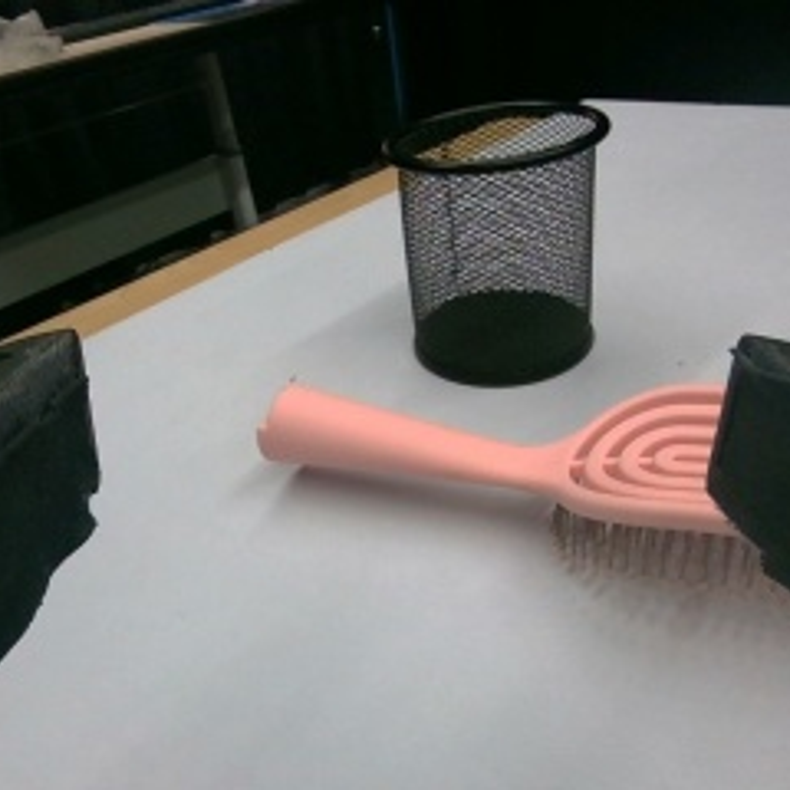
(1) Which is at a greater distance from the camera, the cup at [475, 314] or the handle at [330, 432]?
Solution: The cup
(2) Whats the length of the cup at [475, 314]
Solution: 12.6 cm
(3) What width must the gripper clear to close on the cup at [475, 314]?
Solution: 7.6 cm
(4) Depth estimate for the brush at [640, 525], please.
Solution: 20.4 cm
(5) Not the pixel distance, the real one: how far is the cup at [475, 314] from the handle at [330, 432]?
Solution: 9.1 cm
